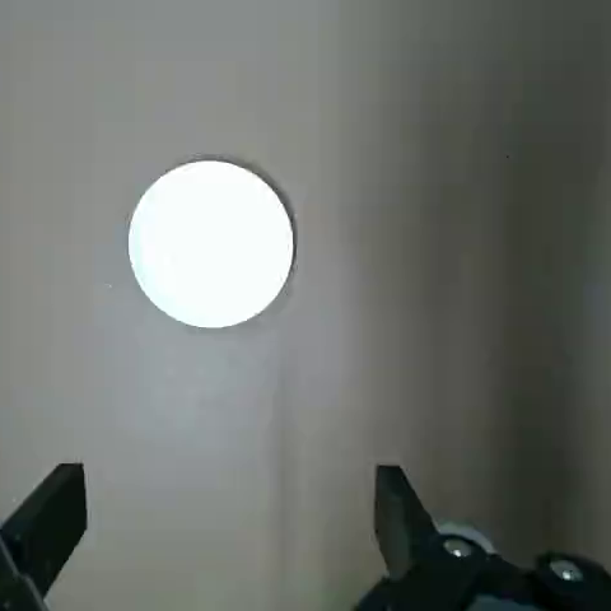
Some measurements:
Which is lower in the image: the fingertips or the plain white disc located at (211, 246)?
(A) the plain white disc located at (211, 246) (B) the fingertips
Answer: (B) the fingertips
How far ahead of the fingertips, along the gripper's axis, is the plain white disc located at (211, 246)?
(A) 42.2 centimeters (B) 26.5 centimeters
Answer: (A) 42.2 centimeters
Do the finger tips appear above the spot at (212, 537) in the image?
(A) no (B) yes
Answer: (B) yes
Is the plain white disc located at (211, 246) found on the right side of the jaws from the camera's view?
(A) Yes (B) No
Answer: (B) No
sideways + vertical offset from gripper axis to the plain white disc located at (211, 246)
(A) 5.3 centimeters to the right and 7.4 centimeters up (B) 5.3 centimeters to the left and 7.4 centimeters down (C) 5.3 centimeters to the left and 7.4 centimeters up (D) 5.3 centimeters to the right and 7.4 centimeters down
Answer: (C) 5.3 centimeters to the left and 7.4 centimeters up
